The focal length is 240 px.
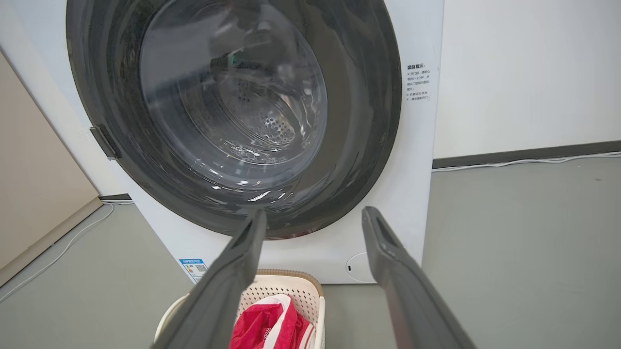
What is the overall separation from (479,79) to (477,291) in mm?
690

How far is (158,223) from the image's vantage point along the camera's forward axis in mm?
504

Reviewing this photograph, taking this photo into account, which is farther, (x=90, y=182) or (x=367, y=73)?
(x=90, y=182)

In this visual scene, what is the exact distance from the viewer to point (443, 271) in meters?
0.58

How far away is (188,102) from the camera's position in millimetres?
398

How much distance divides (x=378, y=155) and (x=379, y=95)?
80 millimetres

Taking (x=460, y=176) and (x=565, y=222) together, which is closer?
(x=565, y=222)

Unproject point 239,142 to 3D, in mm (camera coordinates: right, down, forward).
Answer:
(-125, -89, 422)

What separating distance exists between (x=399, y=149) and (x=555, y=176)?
2.762 feet

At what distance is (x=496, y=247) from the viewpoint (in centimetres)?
60.5

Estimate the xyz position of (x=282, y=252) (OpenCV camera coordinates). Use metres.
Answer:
(-0.063, 0.135, 0.536)

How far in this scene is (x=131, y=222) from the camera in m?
1.05

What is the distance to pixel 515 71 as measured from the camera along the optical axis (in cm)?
77.1

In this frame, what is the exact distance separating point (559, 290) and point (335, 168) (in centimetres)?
56.4

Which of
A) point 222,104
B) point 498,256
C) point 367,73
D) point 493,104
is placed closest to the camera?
point 367,73

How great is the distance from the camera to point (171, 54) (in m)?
0.35

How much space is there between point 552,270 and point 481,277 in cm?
15.8

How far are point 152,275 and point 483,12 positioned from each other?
1296 millimetres

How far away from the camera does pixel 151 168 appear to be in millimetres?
434

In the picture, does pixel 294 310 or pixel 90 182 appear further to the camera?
pixel 90 182

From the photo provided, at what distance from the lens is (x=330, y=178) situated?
380mm

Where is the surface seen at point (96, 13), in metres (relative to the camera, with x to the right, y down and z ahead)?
(-0.280, -0.235, 0.295)

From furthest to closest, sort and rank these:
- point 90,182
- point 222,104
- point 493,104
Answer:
point 90,182 → point 493,104 → point 222,104
